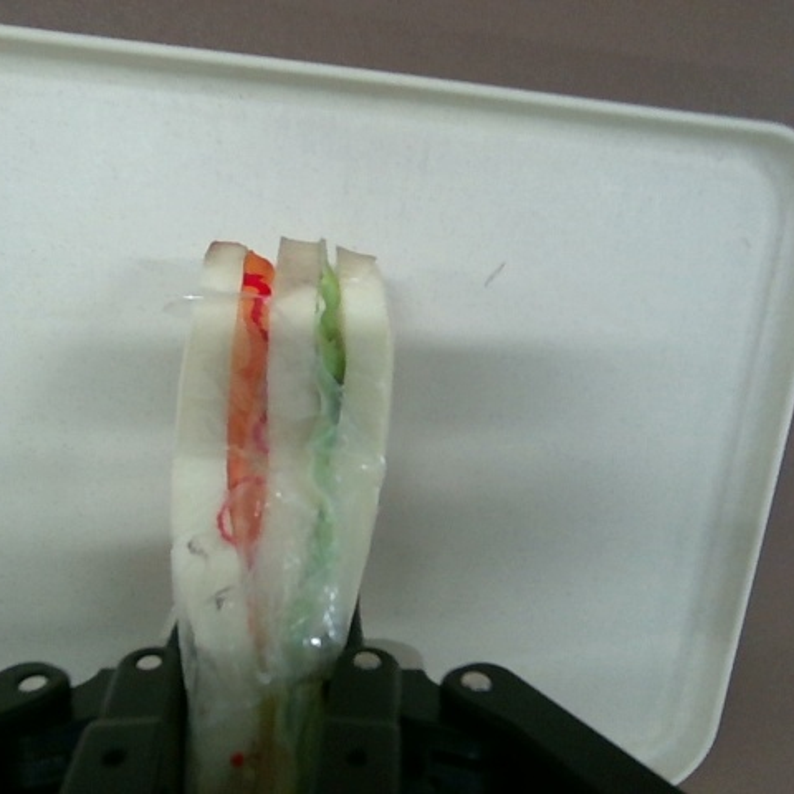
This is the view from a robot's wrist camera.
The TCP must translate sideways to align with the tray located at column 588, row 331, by 10.2 cm right.
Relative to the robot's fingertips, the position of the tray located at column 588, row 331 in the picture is higher.
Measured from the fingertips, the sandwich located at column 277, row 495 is 5.3 cm away.
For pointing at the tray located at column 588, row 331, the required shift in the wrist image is up.
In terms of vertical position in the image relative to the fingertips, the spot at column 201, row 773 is further down.
